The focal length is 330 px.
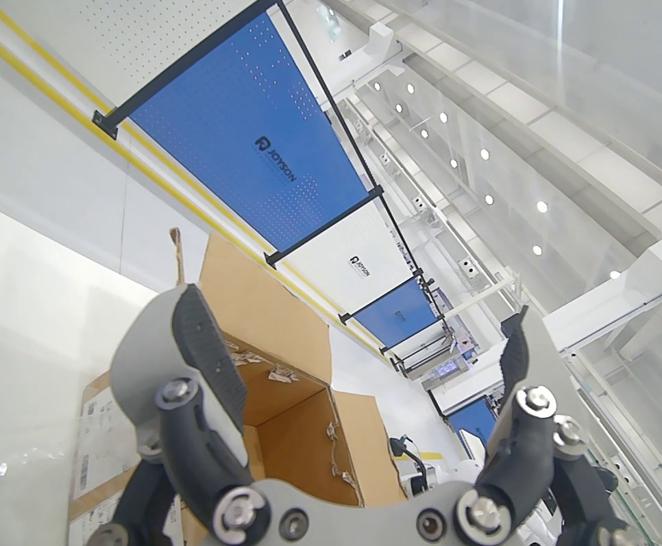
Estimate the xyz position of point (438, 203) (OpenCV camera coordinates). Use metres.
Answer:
(2.389, -1.550, 7.169)

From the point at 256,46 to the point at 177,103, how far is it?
1.775 ft

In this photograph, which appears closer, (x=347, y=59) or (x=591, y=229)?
(x=591, y=229)

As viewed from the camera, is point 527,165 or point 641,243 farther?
point 527,165

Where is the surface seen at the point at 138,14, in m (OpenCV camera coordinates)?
(-0.917, -1.226, 1.621)

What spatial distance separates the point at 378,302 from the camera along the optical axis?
374.9 centimetres

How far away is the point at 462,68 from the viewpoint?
6043 millimetres

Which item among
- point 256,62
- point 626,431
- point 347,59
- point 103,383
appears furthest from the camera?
point 347,59

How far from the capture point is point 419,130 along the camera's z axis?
7.585 metres

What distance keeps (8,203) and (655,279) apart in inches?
220.69

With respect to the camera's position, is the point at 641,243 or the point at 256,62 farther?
the point at 641,243

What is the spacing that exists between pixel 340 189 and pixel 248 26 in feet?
3.776

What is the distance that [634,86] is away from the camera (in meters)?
3.722

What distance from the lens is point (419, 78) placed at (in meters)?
7.307

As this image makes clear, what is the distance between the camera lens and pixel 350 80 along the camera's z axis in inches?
277.44

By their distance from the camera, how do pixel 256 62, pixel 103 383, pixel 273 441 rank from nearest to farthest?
pixel 103 383 < pixel 273 441 < pixel 256 62

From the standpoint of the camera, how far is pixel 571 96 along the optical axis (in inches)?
180.64

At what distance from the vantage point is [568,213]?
524.5cm

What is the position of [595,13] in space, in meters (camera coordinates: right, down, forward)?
(3.297, -3.304, 3.717)

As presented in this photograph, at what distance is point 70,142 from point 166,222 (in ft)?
1.804

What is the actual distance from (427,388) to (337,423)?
18.335 feet

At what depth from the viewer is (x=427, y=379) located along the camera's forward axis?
5.426 meters

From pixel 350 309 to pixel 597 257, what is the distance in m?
4.417
